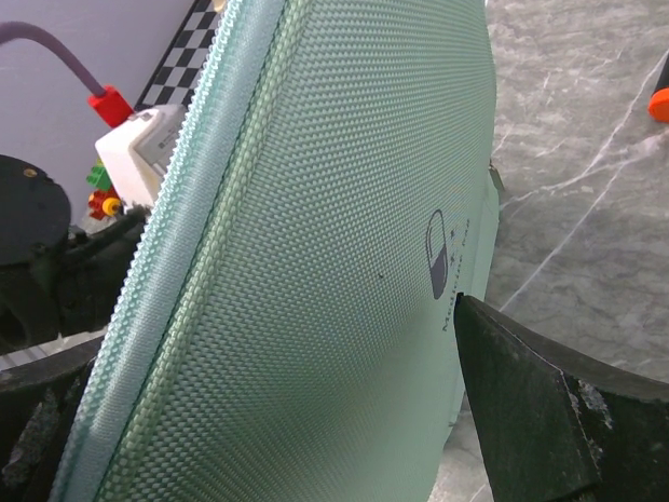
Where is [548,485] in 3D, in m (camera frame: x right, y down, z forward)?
(0.041, 0.045, 0.079)

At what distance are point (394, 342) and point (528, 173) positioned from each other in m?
0.30

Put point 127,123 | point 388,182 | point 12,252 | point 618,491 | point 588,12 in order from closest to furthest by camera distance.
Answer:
1. point 618,491
2. point 388,182
3. point 12,252
4. point 127,123
5. point 588,12

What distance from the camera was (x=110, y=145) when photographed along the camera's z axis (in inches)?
10.03

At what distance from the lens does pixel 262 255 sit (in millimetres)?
72

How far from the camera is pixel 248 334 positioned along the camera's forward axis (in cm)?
7.3

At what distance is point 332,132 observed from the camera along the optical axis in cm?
7.8

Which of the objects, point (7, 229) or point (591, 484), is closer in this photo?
point (591, 484)

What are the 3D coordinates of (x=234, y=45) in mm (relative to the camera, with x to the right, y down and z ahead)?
(-16, -32, 66)

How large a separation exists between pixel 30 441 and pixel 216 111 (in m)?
0.06

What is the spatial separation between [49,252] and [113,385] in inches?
6.32

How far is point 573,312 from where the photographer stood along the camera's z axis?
0.30m

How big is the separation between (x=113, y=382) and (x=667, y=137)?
0.39 meters

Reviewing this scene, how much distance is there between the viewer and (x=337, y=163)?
8.0cm

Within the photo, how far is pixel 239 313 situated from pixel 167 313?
0.44 inches

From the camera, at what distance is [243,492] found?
0.08 metres

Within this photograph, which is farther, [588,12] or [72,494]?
[588,12]

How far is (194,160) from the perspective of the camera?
0.214 feet

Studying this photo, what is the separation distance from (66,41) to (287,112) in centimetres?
78.4

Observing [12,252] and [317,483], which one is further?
[12,252]

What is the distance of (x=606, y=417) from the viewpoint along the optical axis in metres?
0.06

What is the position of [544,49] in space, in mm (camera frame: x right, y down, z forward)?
(198, -190, 390)

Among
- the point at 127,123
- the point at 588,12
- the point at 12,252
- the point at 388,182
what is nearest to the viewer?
the point at 388,182
